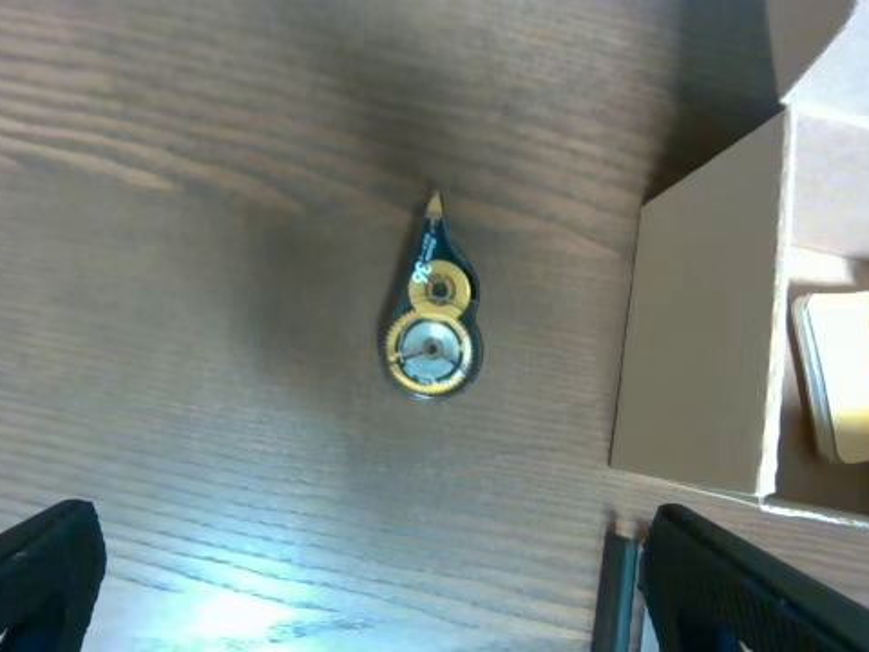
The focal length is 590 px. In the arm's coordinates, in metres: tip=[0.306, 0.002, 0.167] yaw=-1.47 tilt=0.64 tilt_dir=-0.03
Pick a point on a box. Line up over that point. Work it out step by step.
Box: pixel (808, 214)
Where the gripper would land: (329, 469)
Error right in the image: about 0.218 m
Error up in the image: about 0.119 m
Image right, in the arm's axes = (cos(yaw), sin(yaw)) = (cos(-1.47), sin(-1.47)) = (0.101, -0.995)
Image up, in the arm's axes = (-sin(yaw), cos(yaw)) = (0.995, 0.101)
Move = error right * image right + error up * image up = 0.218 * (0.101, -0.995) + 0.119 * (0.995, 0.101) = (0.140, -0.205) m
Target = tip + move = (0.306, 0.002) + (0.140, -0.205) = (0.446, -0.203) m
Distance to move = sqrt(0.140^2 + (-0.205)^2) = 0.248 m
Lined up to begin with (within 0.02 m)? 0.248 >= 0.02, so no
